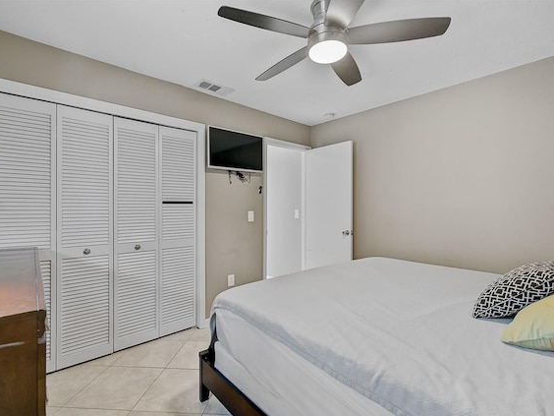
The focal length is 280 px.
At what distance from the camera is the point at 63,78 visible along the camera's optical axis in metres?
2.11

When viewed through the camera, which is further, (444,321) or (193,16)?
(193,16)

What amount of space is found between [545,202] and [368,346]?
7.34ft

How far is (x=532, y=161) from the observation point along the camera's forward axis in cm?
236

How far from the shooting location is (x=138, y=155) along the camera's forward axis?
2.48 m

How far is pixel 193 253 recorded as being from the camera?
9.41 feet

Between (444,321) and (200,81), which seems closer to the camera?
(444,321)

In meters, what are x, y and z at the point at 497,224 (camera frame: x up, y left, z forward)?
(-0.15, -1.94, 2.54)

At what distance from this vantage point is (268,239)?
468cm

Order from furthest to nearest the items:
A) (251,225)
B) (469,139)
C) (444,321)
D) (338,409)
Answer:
(251,225) → (469,139) → (444,321) → (338,409)

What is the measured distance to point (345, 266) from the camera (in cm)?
240

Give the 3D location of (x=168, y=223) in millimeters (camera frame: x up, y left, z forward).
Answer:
(-149, 1031, 2679)

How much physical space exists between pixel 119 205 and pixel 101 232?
0.85ft

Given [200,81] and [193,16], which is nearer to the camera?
[193,16]

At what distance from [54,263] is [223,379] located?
1.54 metres

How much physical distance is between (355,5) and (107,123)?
2.02 meters

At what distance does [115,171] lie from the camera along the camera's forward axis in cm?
235

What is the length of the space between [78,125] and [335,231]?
2.83 metres

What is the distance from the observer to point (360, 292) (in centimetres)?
172

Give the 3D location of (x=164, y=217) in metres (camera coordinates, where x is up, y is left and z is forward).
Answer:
(-0.09, 1.06, 2.65)

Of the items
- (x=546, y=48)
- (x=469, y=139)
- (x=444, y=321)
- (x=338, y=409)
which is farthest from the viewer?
(x=469, y=139)

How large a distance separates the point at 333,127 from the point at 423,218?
1642 mm

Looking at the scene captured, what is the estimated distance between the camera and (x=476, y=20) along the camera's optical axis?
1.81m
